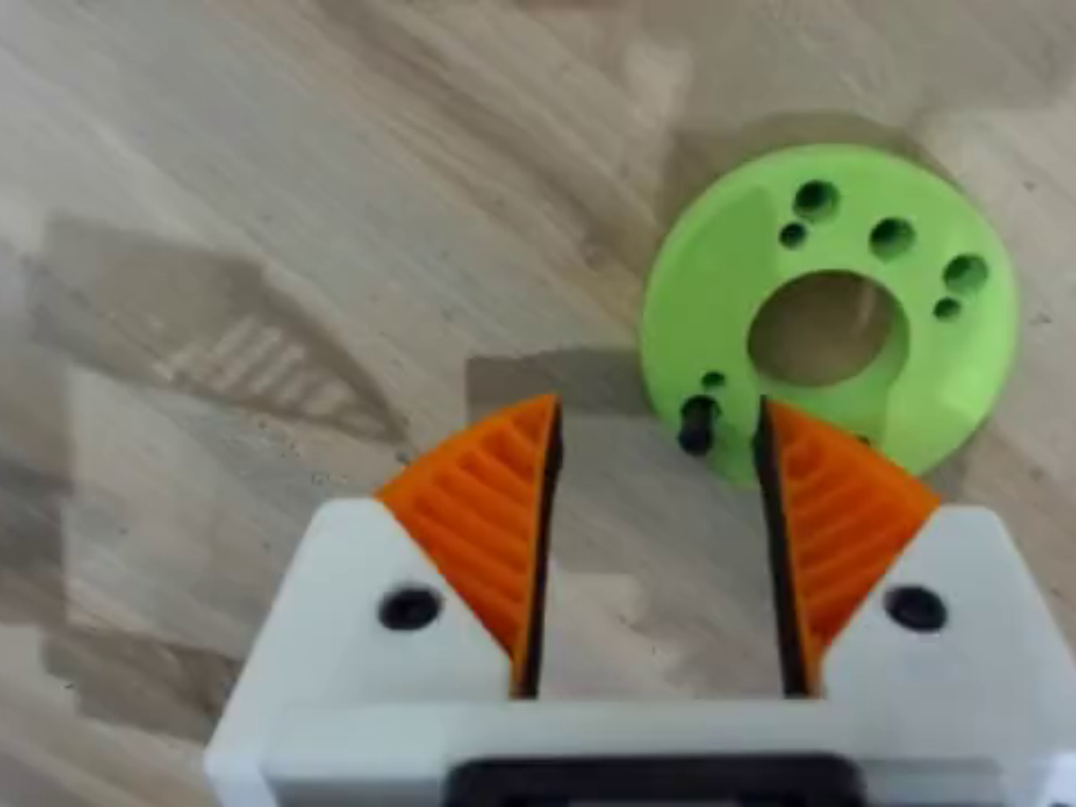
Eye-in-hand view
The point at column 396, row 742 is 14.7 cm above the tabletop.
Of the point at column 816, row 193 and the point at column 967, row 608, the point at column 816, row 193 is lower.
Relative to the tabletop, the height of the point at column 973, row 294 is 1.9 cm.
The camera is 20.1 cm above the tabletop.
